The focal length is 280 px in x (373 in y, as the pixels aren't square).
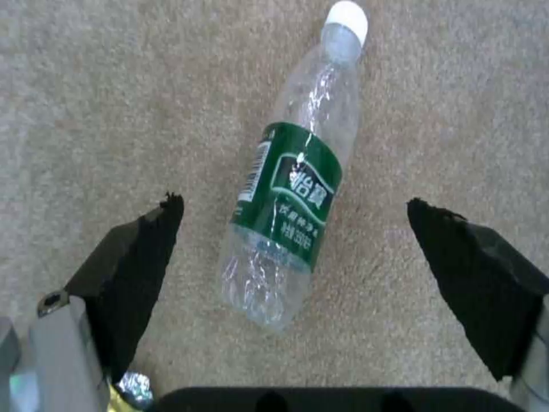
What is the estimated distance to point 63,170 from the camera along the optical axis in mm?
202

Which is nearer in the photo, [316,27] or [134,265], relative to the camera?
[134,265]

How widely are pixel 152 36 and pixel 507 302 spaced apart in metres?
0.242

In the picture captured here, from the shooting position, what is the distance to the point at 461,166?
23.6cm

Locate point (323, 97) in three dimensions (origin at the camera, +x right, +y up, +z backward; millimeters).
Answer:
(31, 53, -177)

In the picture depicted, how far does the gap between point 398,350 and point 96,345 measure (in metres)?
0.218

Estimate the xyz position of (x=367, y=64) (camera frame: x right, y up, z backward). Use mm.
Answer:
(77, 90, -231)

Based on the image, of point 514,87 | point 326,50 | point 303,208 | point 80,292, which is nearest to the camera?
point 80,292

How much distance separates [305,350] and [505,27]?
27.5cm

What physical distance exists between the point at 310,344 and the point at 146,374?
0.122 meters

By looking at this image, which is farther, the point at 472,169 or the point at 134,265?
the point at 472,169

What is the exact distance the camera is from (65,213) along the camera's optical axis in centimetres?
20.1

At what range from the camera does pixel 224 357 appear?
0.681 ft

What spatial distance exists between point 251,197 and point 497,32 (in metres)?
0.255

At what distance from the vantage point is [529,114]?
0.246 metres

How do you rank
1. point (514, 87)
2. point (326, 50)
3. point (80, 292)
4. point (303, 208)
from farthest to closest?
point (514, 87) > point (326, 50) > point (303, 208) > point (80, 292)

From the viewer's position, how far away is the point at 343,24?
0.194m

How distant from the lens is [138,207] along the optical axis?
206mm

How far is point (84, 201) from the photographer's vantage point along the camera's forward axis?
0.665ft

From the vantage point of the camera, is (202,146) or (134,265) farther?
(202,146)

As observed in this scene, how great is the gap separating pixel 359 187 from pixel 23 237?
0.251m

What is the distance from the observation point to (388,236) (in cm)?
22.6

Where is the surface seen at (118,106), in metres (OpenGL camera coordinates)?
(-0.118, 0.058, -0.208)
